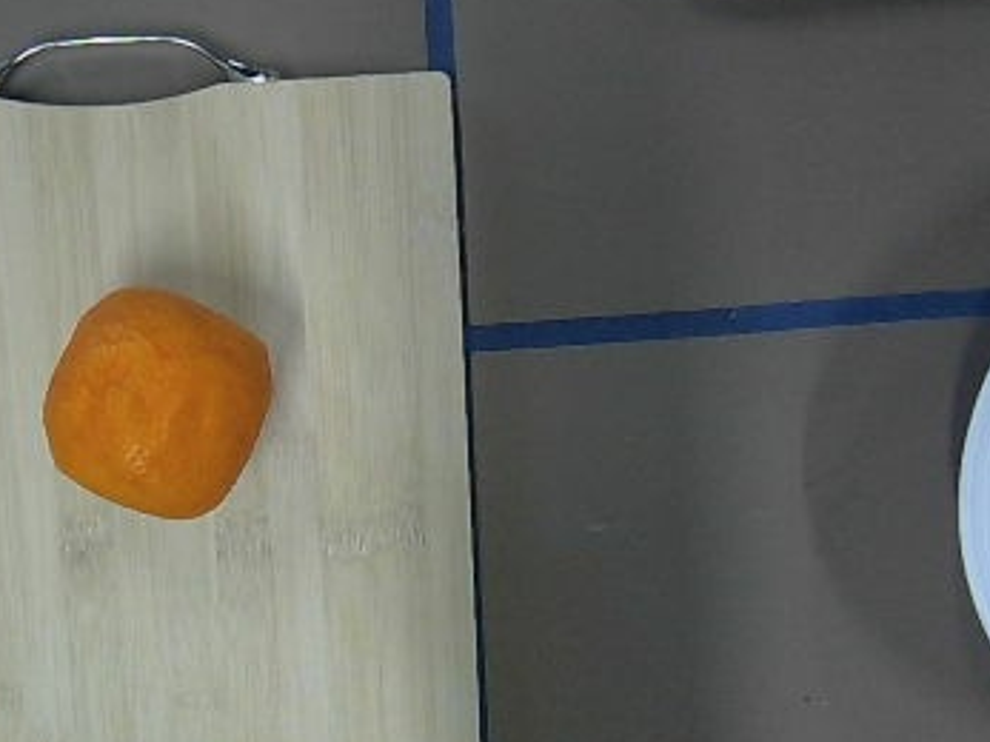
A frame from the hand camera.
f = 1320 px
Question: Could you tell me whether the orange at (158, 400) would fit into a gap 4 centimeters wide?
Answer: Nope

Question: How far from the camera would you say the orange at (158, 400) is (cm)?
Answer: About 40.7 centimeters

